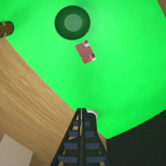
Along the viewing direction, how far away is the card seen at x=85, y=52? ~0.438 m
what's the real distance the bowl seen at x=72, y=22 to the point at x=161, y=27 ~0.365 m
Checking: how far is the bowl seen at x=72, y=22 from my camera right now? ~0.378 m
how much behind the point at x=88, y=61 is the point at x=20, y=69 ~0.717 m
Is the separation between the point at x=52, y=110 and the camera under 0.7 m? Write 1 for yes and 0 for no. 0
